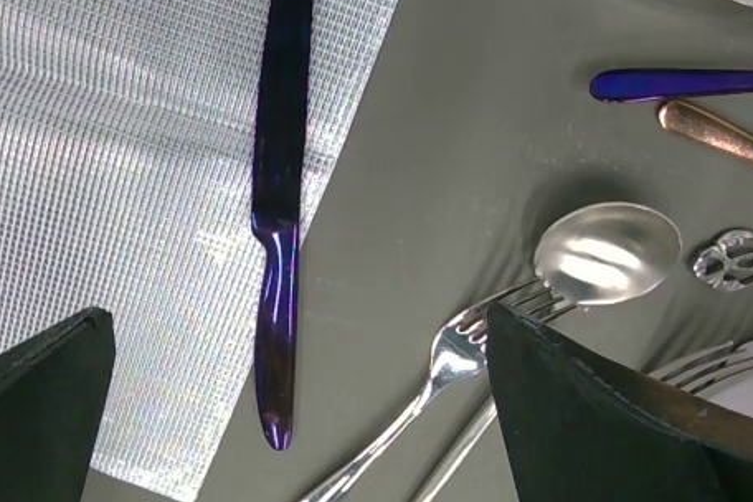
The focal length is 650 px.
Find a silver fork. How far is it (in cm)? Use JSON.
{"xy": [458, 349], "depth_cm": 26.9}
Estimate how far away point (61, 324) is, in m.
0.13
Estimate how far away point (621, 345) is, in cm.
26.4
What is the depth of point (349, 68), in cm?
23.4
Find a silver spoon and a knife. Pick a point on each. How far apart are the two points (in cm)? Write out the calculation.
Silver spoon: pixel (608, 253), depth ≈ 23.2 cm
Knife: pixel (289, 27), depth ≈ 22.8 cm
Gap across the image ≈ 14.0 cm
Depth gap = 23.2 - 22.8 = 0.4 cm
Total distance = √(gap across the image² + depth gap²) = √(14.0² + 0.4²) = 14.0 cm
